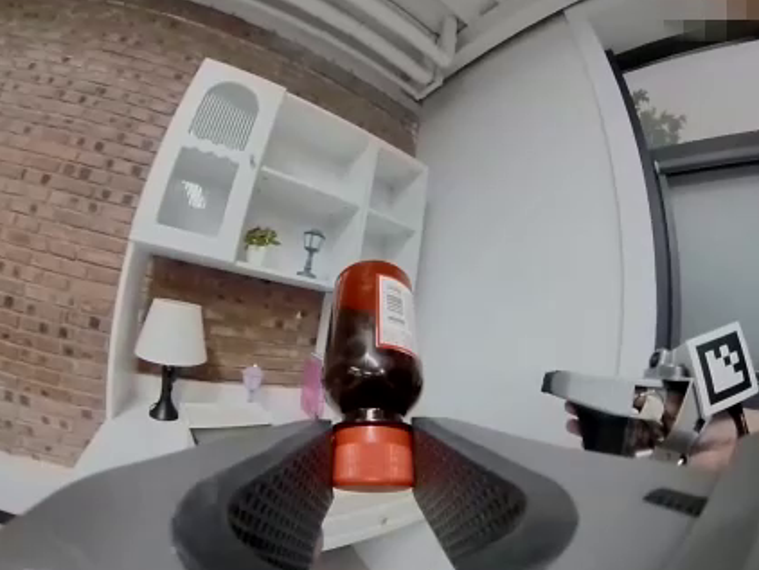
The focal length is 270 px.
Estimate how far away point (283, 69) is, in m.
1.17
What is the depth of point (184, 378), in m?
0.90
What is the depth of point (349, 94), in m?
1.40
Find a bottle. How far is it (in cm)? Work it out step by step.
Pixel: (375, 382)
Endpoints: (324, 375), (421, 375)
Size in the image = 421 - 324 = 97 px
Actual size ~ 4.2 cm
Depth = focal length * actual size / size in the image = 270 * 4.2 / 97 = 11.7 cm
